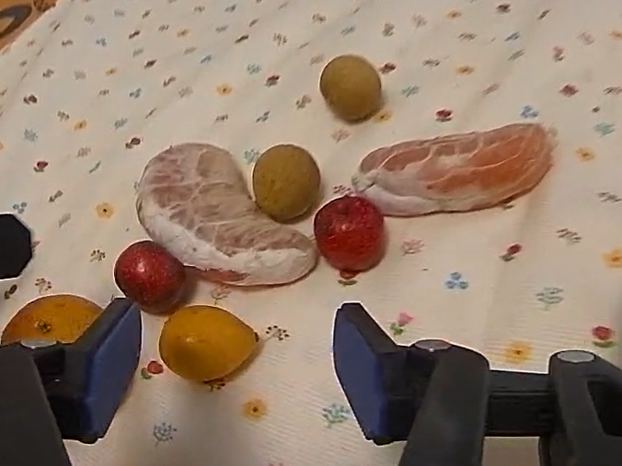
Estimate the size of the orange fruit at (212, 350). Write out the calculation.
Physical size ≈ 2.6 cm
Endpoints: (171, 316), (235, 369)
Size in the image = sqrt((235 - 171)^2 + (369 - 316)^2) = 83 px
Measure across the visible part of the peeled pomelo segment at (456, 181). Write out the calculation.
Physical size ≈ 2.6 cm
Endpoints: (449, 136), (461, 211)
Size in the image = sqrt((461 - 449)^2 + (211 - 136)^2) = 76 px
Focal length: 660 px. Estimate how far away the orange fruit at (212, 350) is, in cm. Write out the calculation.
Depth = focal length * physical size / size in the image = 660 * 2.6 / 83 = 20.7 cm
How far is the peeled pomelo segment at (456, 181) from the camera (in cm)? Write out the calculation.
Depth = focal length * physical size / size in the image = 660 * 2.6 / 76 = 22.6 cm
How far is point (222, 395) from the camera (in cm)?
19.4
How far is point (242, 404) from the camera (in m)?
0.190
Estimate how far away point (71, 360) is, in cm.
10.3
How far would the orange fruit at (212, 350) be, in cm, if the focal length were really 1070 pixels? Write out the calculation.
Depth = focal length * physical size / size in the image = 1070 * 2.6 / 83 = 33.5 cm
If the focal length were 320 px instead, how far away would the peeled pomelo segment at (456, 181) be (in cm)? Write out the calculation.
Depth = focal length * physical size / size in the image = 320 * 2.6 / 76 = 10.9 cm
